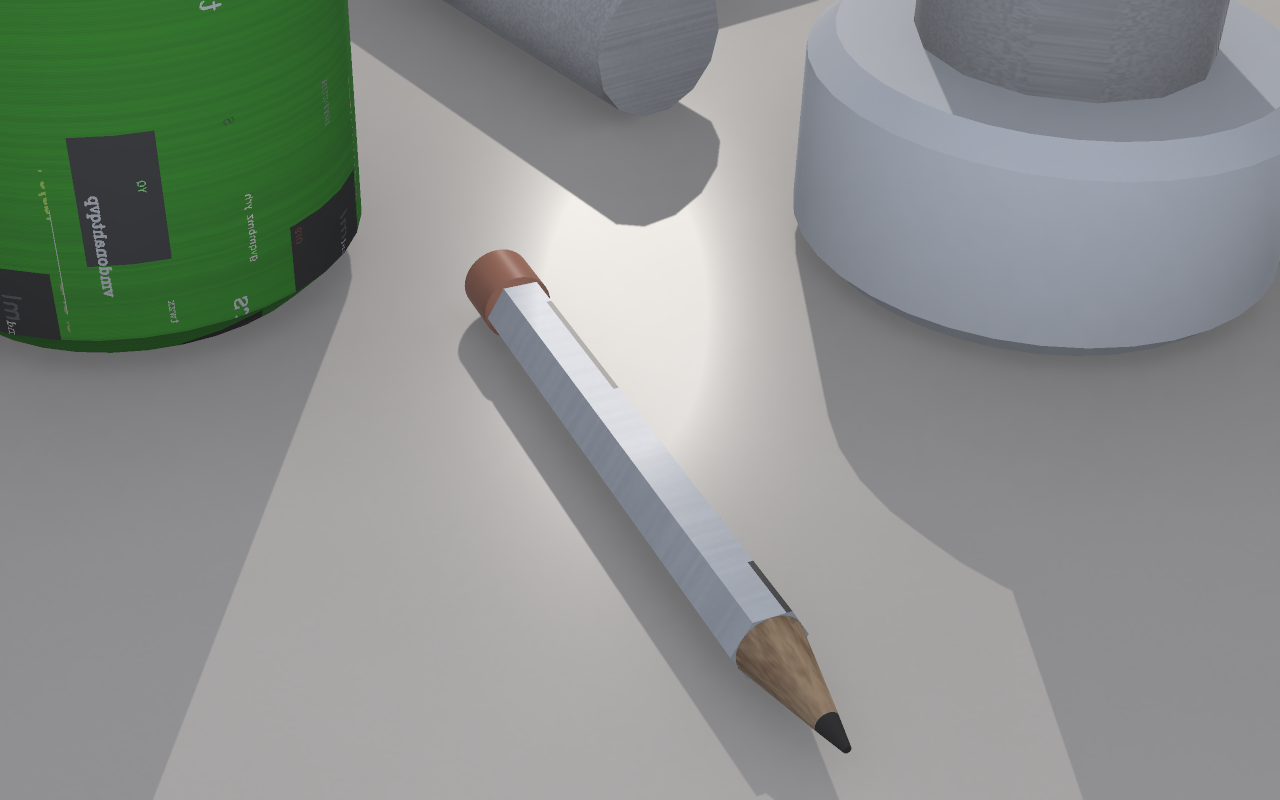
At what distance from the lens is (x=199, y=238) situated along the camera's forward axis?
0.246 meters

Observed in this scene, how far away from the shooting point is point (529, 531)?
229 mm

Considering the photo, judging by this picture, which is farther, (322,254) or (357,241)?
(357,241)

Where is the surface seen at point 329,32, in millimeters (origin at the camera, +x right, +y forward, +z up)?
(-43, 251, 51)

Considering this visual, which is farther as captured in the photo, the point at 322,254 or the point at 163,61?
the point at 322,254

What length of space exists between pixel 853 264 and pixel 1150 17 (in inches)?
2.16

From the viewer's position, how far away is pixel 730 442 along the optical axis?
0.245 meters

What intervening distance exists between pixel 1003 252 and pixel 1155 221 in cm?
2.1

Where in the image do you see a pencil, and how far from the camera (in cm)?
[656, 493], 22.0 cm

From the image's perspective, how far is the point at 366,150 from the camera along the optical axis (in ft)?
1.022

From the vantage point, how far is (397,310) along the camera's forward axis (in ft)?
0.886

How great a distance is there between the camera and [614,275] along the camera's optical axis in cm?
28.0

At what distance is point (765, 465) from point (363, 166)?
103 millimetres

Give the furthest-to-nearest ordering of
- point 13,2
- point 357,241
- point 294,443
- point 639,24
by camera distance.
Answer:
point 639,24
point 357,241
point 294,443
point 13,2

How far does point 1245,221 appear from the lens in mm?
256

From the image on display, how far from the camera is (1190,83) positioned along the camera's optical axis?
260mm

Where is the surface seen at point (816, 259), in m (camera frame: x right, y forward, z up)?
(0.028, 0.286, 0.022)

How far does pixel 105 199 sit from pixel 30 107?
1.5 centimetres
